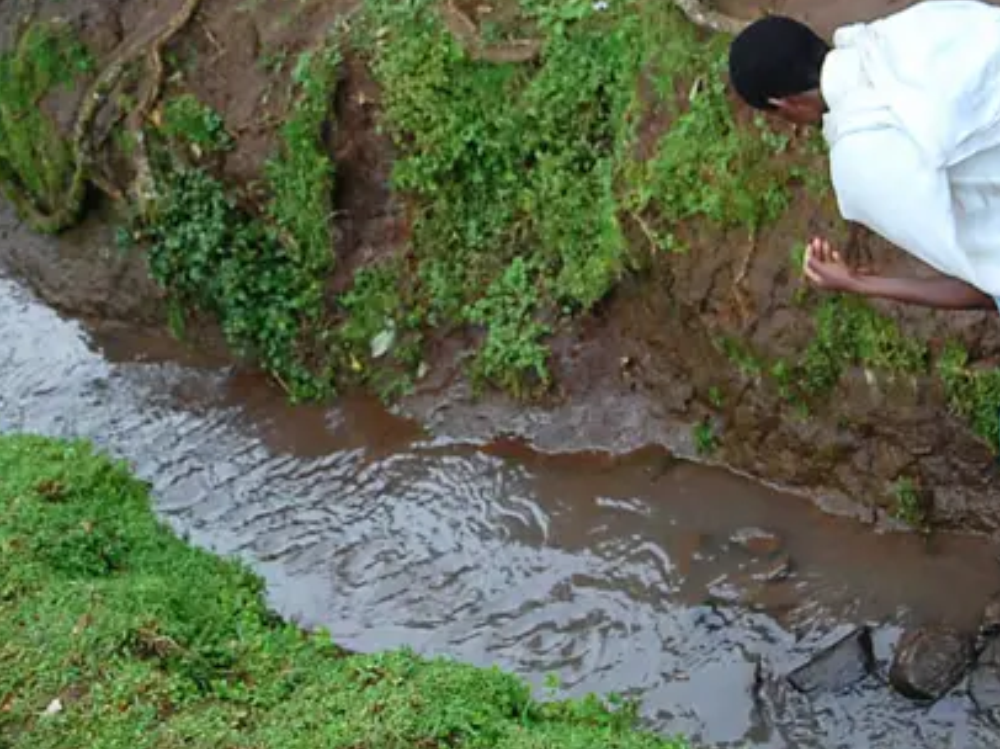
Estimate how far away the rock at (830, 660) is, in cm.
471.1
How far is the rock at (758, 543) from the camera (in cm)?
540.2
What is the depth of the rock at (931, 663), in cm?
456.2
